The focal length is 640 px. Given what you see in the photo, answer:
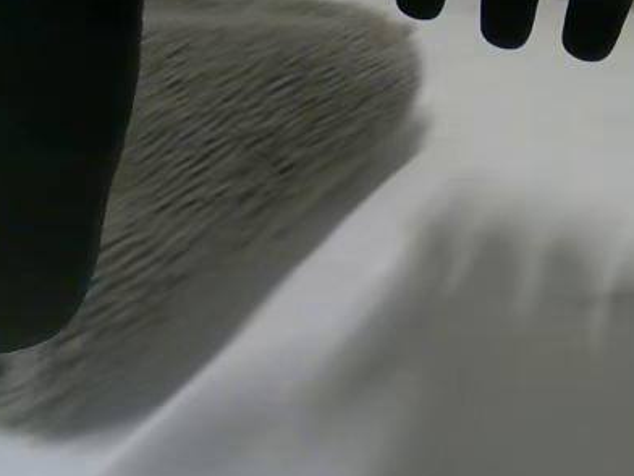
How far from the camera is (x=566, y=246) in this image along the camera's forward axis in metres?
0.220

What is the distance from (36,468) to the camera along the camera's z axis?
14.8cm

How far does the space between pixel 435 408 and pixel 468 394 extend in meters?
0.010

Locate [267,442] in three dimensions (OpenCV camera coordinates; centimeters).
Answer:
(-1.2, 4.9, 15.1)

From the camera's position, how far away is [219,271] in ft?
0.664

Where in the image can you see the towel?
(267, 131)

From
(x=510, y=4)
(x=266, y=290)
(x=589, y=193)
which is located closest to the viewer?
(x=510, y=4)

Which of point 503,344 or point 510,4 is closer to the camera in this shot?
point 510,4

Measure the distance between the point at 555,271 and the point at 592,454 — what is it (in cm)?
7.6

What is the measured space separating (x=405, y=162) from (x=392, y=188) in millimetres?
25

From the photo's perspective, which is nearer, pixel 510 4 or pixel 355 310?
pixel 510 4

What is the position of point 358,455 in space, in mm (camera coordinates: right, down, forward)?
(10, 51, 147)

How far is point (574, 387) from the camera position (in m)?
0.162

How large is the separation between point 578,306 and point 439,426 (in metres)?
0.069

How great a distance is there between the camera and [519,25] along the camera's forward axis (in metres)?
0.135

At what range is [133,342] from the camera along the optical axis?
0.180 m

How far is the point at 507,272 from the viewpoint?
206 millimetres

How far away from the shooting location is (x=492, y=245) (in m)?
0.220
